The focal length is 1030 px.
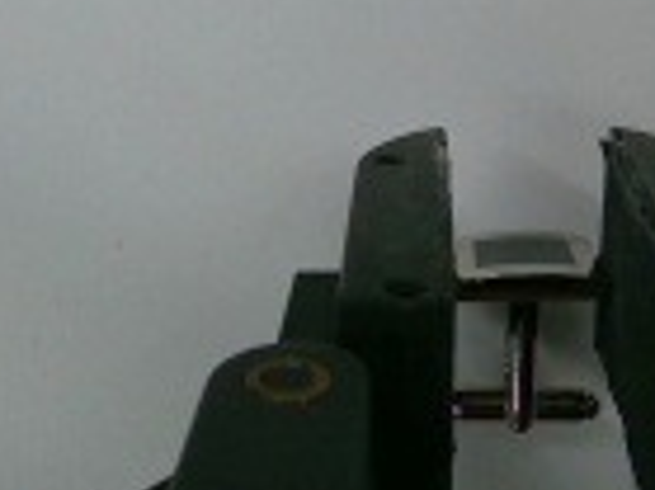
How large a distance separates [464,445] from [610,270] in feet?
0.09

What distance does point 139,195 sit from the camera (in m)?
0.13

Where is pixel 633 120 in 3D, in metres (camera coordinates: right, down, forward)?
(0.037, -0.015, 0.118)

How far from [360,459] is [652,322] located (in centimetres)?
3.1

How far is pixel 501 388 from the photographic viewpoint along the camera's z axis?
10.1 centimetres

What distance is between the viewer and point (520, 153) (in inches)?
4.73

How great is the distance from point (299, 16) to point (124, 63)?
0.02m

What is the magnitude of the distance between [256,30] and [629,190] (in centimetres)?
5.6

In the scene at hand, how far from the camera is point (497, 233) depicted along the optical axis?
0.10 meters

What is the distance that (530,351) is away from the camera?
9.7 cm

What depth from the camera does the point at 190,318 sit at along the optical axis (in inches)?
4.89

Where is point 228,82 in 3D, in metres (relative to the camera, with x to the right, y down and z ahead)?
(-0.012, -0.020, 0.126)

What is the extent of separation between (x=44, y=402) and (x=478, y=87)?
2.48 inches

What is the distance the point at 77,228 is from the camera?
0.417ft

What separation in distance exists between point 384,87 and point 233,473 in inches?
2.72

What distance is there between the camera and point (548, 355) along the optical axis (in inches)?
3.95

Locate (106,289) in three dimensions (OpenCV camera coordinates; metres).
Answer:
(-0.026, 0.005, 0.126)

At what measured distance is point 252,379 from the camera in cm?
7.2
